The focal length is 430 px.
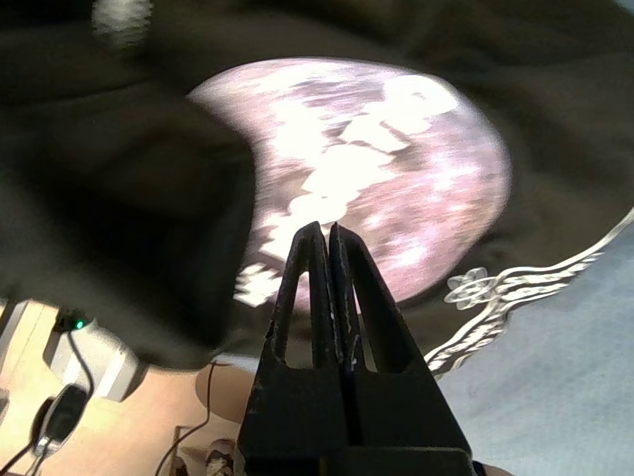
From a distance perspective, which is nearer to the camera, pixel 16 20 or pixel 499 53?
pixel 16 20

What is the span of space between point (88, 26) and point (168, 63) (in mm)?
22

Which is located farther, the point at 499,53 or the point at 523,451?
the point at 523,451

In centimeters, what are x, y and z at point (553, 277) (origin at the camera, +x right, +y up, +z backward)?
(10.5, -1.8, -19.8)

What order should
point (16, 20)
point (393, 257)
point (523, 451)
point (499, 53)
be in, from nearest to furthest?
point (16, 20) < point (499, 53) < point (393, 257) < point (523, 451)

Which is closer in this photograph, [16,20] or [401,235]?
[16,20]

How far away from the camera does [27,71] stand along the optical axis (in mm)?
106

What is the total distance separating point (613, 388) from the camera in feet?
1.057

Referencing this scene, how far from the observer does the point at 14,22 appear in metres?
0.103

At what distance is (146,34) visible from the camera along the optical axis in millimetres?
110

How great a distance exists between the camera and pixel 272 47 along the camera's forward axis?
0.118 metres

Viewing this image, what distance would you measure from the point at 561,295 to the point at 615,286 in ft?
0.101

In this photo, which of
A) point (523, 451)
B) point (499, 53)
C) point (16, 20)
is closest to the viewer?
point (16, 20)

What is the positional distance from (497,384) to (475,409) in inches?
1.33

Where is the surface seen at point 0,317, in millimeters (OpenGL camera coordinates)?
(-500, -126, -633)

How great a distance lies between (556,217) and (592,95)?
4.6cm

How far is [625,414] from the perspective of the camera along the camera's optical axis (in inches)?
13.68

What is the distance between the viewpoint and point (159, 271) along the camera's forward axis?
0.156 m

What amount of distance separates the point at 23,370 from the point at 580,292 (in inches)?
36.02

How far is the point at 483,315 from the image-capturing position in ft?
0.705

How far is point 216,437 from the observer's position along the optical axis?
1436mm

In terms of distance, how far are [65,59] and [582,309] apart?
29.2 cm

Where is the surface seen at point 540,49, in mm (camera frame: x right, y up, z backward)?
(74, 62, -146)
